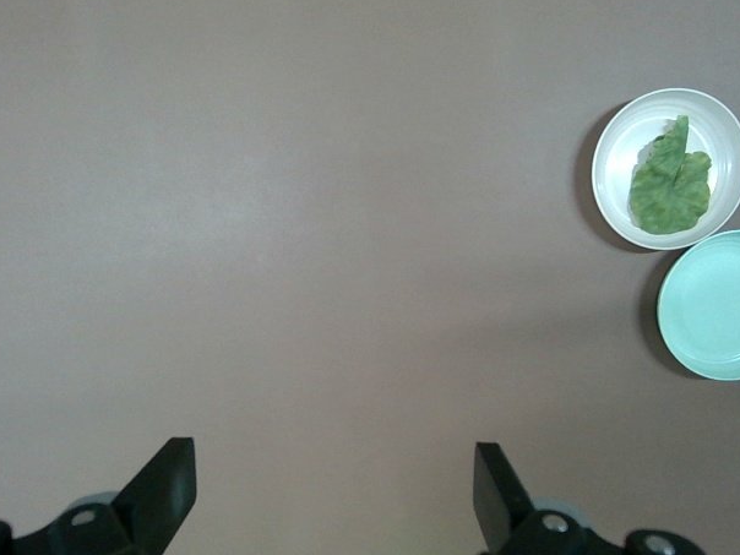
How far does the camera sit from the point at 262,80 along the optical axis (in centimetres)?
60.5

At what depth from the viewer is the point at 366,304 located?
25.11 inches

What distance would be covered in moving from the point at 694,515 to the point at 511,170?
558 mm

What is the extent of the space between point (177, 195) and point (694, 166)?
0.67 meters

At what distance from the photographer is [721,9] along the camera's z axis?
60.3cm

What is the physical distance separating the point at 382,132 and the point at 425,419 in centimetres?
39.0

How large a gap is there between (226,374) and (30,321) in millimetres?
275

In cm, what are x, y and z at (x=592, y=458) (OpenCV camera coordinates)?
(31.4, 25.6, 66.4)

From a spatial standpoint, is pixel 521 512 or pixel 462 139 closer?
pixel 521 512

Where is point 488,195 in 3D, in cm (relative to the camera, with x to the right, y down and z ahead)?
(15.5, -10.7, 62.4)

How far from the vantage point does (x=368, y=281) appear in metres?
0.63

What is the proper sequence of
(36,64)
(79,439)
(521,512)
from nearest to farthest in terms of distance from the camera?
(521,512) < (36,64) < (79,439)

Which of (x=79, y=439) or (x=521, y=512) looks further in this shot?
(x=79, y=439)

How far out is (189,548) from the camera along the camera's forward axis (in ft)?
2.21

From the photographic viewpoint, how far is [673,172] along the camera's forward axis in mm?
600

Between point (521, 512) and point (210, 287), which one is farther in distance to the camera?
point (210, 287)

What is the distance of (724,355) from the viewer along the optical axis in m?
0.64

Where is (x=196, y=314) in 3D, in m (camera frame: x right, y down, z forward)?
(-0.234, 0.050, 0.636)

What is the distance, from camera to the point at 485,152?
0.62m

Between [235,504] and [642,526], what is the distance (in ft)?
1.92

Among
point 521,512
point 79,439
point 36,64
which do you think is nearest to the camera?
point 521,512

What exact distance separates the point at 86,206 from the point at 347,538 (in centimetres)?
58.3

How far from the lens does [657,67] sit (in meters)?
0.61
